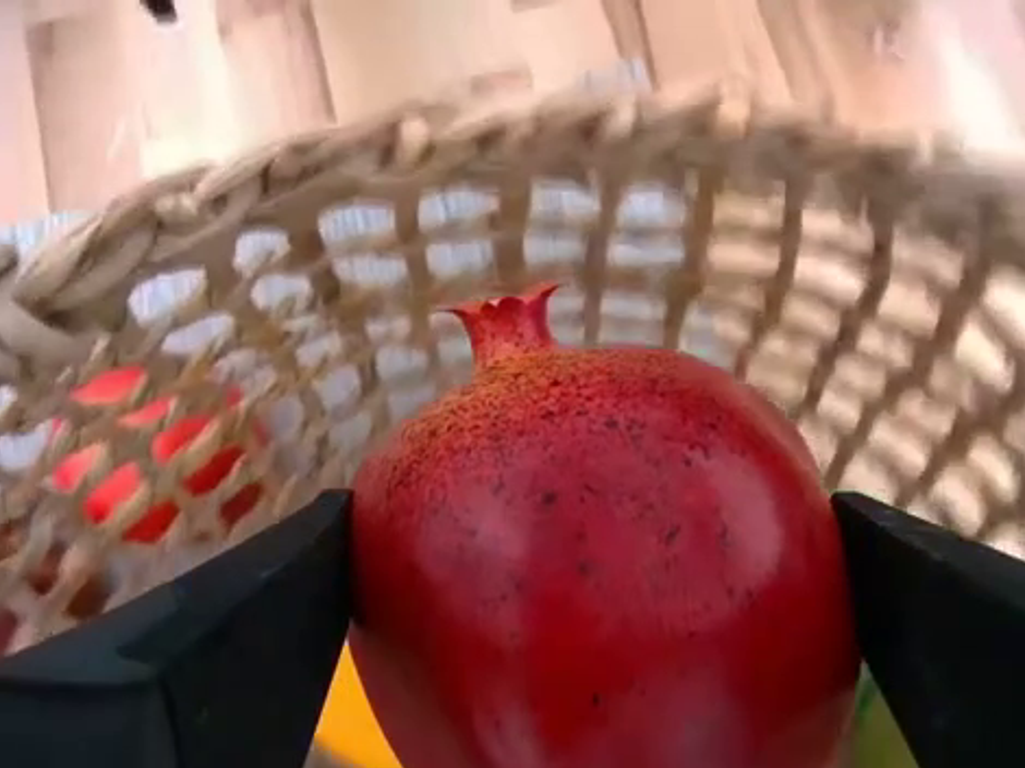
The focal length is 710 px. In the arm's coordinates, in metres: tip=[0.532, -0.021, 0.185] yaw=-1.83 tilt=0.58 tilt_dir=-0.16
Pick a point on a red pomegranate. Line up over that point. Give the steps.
Red pomegranate: at (594, 544)
Going straight down, the gripper lands at: (604, 517)
Error right in the picture ≈ -0.002 m
Error up in the picture ≈ -0.004 m
Picture right, in the arm's axes = (cos(yaw), sin(yaw)) = (cos(-1.83), sin(-1.83)) = (-0.256, -0.967)
Picture up, in the arm's axes = (-sin(yaw), cos(yaw)) = (0.967, -0.256)
Move = error right × picture right + error up × picture up = -0.002 × (-0.256, -0.967) + (-0.004) × (0.967, -0.256) = (-0.003, 0.003) m
Goal = tip + move = (0.532, -0.021) + (-0.003, 0.003) = (0.529, -0.018) m
Length of the move = √((-0.003)² + 0.003²) = 0.004 m
Already lined up (within 0.02 m)? 0.004 < 0.02, so yes
